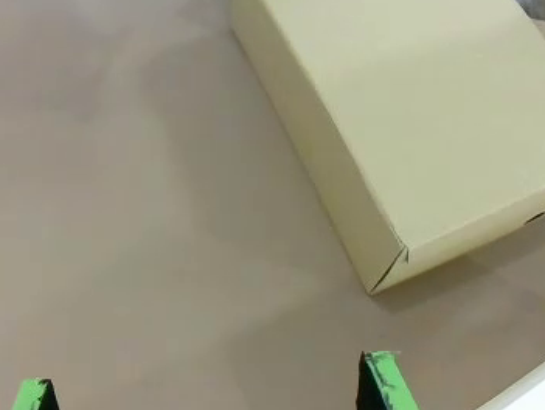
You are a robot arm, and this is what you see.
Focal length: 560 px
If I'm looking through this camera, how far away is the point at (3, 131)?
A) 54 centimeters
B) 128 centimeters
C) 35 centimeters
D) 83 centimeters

A) 54 centimeters

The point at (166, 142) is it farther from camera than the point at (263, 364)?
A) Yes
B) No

A) Yes

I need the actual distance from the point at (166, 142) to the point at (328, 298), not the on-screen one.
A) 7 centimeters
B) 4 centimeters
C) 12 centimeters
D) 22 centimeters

D) 22 centimeters

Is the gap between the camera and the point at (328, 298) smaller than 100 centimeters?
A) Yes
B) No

A) Yes

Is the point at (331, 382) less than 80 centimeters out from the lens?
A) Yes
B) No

A) Yes

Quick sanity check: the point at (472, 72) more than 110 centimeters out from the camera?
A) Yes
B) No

B) No

